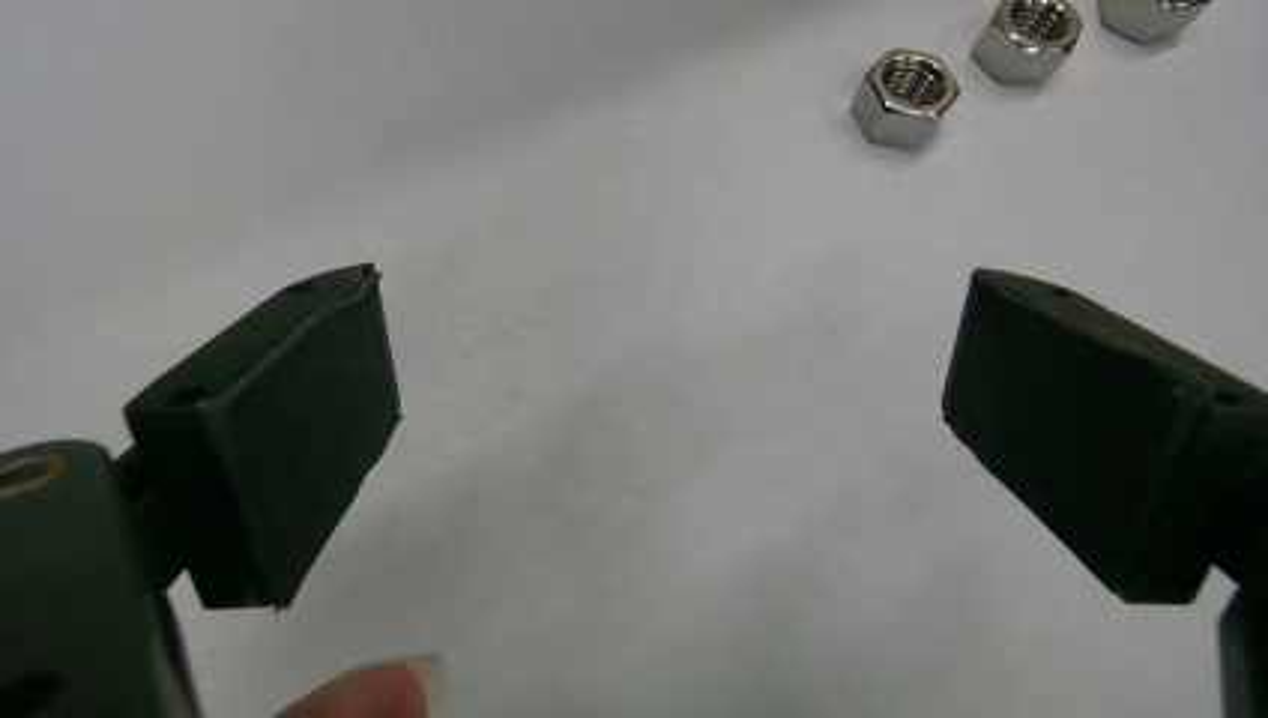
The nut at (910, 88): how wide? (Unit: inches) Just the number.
0.8
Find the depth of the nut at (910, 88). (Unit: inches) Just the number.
6.4
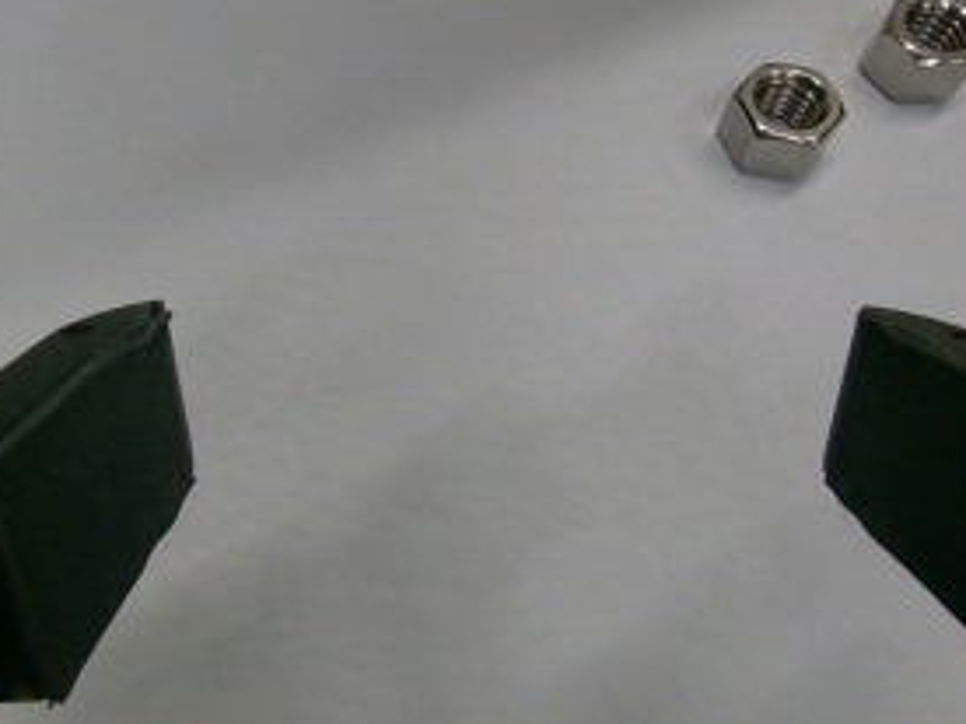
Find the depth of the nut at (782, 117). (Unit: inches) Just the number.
6.4
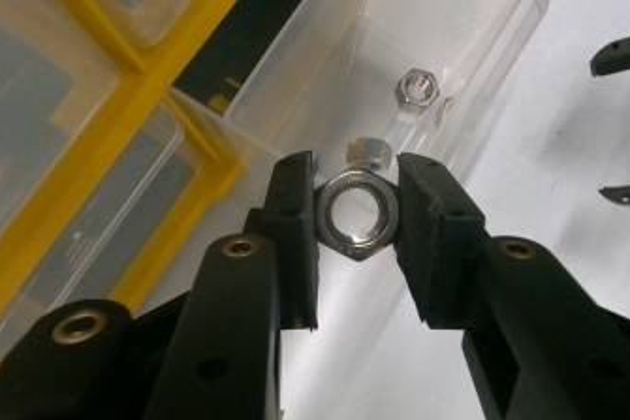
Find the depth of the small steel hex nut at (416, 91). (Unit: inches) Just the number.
9.1
